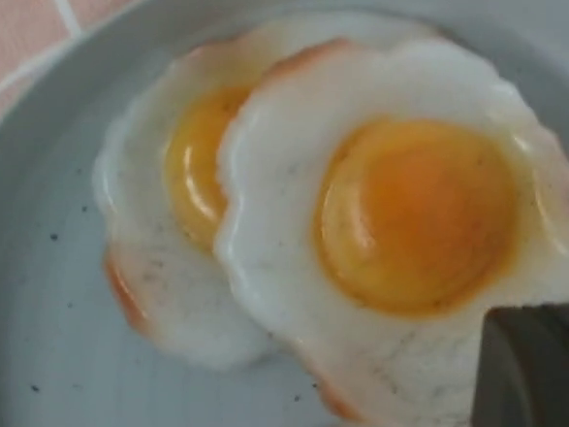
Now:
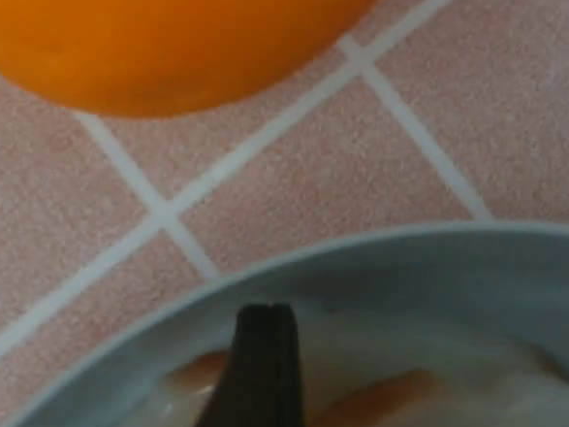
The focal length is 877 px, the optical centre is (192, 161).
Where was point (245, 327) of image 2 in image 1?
on the gripper
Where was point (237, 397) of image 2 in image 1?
on the gripper
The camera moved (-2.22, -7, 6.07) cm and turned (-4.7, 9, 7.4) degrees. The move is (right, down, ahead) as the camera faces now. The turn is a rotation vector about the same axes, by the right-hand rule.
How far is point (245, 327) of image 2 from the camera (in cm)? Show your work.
Match in image 1: it moves with the camera, so can't triangulate
Depth ≈ 10.7 cm
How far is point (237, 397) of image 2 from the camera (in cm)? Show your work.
Match in image 1: it moves with the camera, so can't triangulate
Depth ≈ 9.4 cm
